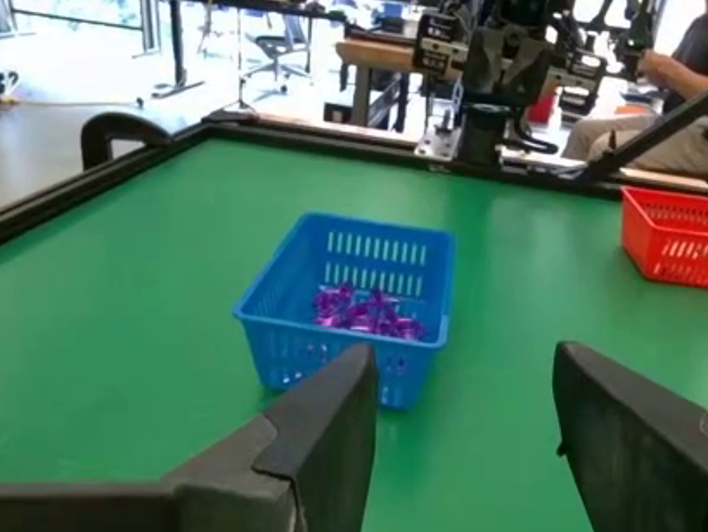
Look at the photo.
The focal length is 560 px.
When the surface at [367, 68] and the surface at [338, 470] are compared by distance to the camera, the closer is the surface at [338, 470].
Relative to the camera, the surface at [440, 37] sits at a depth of 21.9 in.
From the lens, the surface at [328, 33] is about 148.4 in away.
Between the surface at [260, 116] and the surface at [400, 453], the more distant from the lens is the surface at [260, 116].
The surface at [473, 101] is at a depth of 25.2 in.
